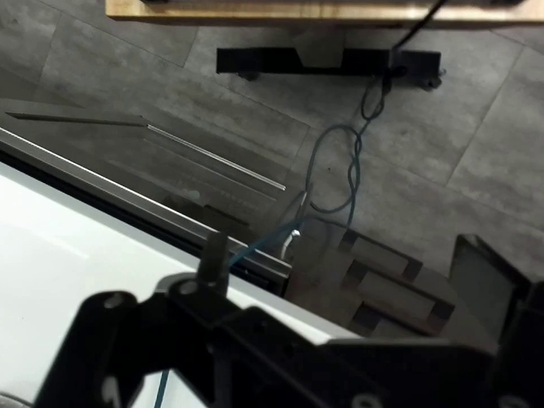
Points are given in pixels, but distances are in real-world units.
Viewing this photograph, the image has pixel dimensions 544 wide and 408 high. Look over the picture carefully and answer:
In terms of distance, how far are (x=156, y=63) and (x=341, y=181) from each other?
2.427ft

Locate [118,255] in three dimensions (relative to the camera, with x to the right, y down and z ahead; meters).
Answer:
(-0.202, 0.067, 0.538)

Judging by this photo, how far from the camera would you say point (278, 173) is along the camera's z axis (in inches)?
55.29

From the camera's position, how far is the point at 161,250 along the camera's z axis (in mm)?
537

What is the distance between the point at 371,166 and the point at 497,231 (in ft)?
1.51

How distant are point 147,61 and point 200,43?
195 millimetres

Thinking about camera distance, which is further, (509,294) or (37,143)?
(37,143)

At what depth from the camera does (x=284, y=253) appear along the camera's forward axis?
0.60m

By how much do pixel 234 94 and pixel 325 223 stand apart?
20.72 inches

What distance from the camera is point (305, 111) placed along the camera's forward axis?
54.21 inches

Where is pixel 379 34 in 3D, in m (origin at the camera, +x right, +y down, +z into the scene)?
(0.325, -0.513, 1.269)

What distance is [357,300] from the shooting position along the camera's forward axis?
69.5cm

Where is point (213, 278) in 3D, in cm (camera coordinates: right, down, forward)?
(-1.8, 2.2, 12.4)

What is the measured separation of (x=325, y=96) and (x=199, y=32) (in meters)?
0.47

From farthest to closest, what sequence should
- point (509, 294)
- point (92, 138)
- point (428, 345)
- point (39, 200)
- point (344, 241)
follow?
1. point (344, 241)
2. point (92, 138)
3. point (39, 200)
4. point (509, 294)
5. point (428, 345)

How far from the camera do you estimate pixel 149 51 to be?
139.6 centimetres

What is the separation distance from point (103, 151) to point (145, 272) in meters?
0.33

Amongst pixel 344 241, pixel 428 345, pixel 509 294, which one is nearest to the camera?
pixel 428 345

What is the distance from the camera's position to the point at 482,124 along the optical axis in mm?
1332

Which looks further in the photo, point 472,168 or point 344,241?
point 472,168

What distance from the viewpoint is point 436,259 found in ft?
4.64

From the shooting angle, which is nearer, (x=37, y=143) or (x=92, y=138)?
(x=37, y=143)

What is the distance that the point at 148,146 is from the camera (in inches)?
40.98
